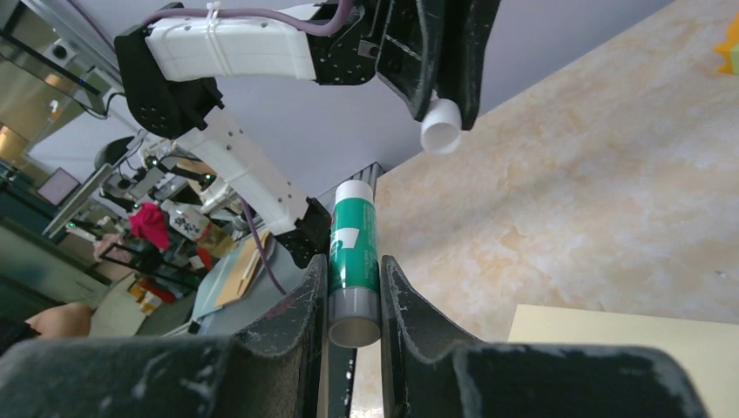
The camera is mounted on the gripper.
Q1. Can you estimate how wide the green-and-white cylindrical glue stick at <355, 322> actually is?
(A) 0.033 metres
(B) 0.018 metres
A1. B

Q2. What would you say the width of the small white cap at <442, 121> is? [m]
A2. 0.019 metres

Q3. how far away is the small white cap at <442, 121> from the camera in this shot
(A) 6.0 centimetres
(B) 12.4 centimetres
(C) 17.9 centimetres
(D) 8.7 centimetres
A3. C

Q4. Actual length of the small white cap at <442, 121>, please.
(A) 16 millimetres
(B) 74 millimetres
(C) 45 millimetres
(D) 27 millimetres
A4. D

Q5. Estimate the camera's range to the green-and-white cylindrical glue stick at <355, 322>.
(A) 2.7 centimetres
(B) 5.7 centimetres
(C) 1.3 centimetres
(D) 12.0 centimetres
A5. D

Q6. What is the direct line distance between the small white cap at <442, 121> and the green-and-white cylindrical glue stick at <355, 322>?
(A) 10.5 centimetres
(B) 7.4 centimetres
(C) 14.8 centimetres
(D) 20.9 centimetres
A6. A

